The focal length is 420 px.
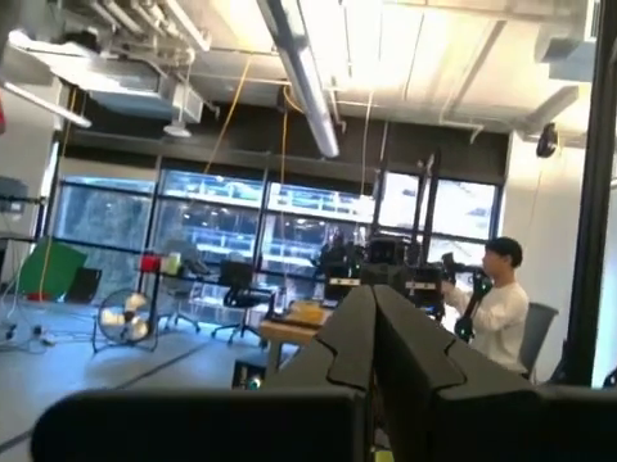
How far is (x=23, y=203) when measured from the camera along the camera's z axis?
4.46 metres

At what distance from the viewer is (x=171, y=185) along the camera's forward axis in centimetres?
569.0

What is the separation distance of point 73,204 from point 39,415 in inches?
142.34

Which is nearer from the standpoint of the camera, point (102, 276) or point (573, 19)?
point (573, 19)

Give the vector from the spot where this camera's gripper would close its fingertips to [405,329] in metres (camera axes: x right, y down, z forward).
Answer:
(0.001, -0.001, -0.030)

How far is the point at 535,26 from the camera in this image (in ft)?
10.67

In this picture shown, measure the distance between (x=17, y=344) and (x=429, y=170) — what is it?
15.866 ft

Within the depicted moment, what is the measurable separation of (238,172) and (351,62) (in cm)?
224.2

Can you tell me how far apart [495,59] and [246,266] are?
3.40 m

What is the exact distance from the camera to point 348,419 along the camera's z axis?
35 mm

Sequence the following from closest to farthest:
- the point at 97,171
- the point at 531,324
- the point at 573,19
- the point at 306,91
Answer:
the point at 531,324 → the point at 573,19 → the point at 306,91 → the point at 97,171

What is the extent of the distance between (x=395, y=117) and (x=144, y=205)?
3.46 meters

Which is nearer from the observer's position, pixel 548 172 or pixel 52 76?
pixel 548 172

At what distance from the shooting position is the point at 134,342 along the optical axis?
462.1 cm

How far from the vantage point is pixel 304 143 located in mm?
5523

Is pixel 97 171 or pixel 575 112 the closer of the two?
pixel 575 112

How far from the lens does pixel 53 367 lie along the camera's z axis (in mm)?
3653

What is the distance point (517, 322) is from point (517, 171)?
303.4cm

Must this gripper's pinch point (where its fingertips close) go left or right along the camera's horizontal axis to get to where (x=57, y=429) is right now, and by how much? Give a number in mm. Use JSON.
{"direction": "left", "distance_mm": 39}

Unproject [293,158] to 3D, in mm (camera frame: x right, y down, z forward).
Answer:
(-185, -952, 5509)

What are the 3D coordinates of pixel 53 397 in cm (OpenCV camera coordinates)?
(-182.8, 119.7, 307.7)

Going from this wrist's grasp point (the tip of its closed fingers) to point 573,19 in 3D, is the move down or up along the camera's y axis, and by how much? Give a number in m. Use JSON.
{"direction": "up", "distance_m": 1.547}

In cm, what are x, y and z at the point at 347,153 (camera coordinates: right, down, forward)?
(52.3, -102.1, 547.2)

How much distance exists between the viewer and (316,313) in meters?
2.36

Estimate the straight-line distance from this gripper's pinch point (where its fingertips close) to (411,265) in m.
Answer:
0.63

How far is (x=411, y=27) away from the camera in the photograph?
3.50 meters

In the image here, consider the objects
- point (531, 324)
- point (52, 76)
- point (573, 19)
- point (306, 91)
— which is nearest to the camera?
point (531, 324)
